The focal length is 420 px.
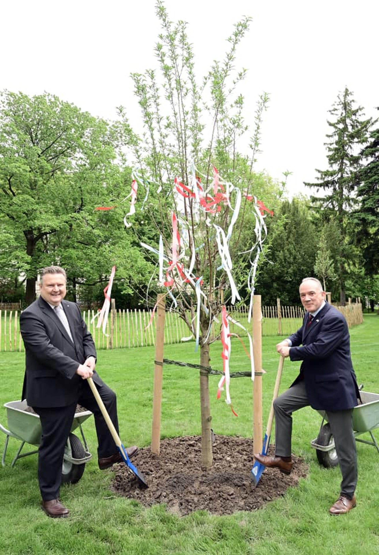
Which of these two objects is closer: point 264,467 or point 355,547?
point 355,547

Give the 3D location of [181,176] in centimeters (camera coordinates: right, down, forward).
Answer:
(-8, -92, 383)

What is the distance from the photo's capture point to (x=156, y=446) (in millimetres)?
4094

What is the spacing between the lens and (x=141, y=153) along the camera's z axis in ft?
12.8

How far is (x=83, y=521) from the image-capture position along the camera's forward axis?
119 inches

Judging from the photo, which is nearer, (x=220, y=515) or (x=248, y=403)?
(x=220, y=515)

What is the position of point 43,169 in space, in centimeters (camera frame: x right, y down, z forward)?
(-757, -562, 2175)

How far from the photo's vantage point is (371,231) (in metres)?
24.7

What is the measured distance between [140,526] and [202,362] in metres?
1.38

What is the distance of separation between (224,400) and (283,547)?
12.8 feet

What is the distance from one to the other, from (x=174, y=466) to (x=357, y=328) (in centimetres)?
1758

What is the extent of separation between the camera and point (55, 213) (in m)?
21.8

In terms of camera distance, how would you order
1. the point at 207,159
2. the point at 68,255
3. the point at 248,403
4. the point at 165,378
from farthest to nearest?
the point at 68,255 > the point at 165,378 > the point at 248,403 > the point at 207,159

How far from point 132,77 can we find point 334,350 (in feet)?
9.46

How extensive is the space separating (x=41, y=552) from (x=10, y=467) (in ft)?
5.43

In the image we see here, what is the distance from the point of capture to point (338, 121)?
2941 cm

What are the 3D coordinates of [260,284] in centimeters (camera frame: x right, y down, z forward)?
(468, 46, 2752)

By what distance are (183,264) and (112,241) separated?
19.4m

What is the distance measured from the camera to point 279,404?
351cm

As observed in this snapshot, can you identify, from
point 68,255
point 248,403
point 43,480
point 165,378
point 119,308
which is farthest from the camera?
point 119,308

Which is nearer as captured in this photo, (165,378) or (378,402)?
(378,402)

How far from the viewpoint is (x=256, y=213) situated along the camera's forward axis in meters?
3.61

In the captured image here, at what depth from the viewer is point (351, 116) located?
96.1 ft
